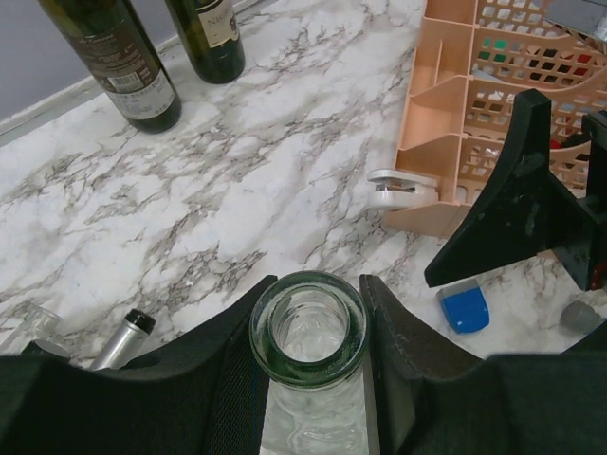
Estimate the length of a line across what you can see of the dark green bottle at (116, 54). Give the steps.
Actual span ≈ 7.1 cm
Edges: (91, 73), (144, 34)
Span in pixels = √((144 - 91)² + (73 - 34)²) = 66 px
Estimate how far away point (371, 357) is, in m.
0.11
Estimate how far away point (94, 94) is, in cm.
55.6
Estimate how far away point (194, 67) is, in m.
0.55
